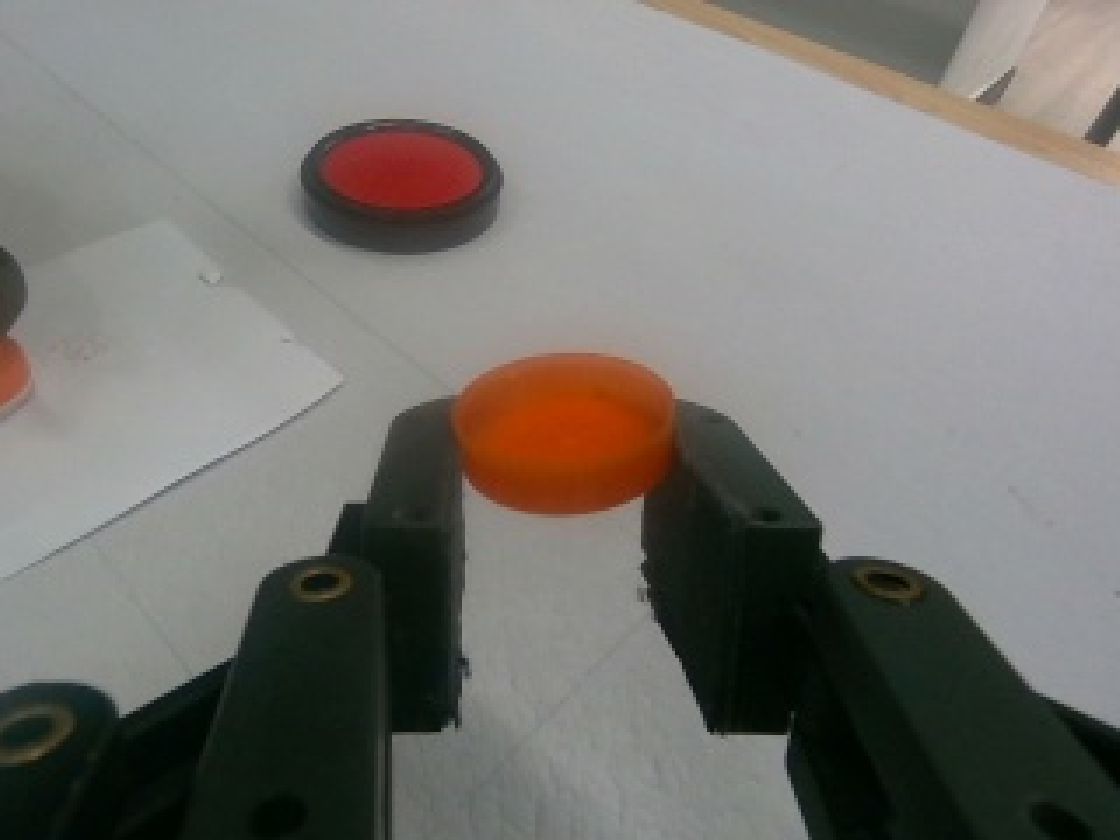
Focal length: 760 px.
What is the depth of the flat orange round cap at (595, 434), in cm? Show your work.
Actual size ≈ 2.8 cm
Edge pixels: (456, 434), (673, 434)
Size in pixels = 673 − 456 = 217 px
Distance from the camera = focal length × actual size / size in pixels = 760 × 2.8 / 217 = 9.8 cm
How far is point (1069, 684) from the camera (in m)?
0.158
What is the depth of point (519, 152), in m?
0.299
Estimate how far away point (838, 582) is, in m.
0.070
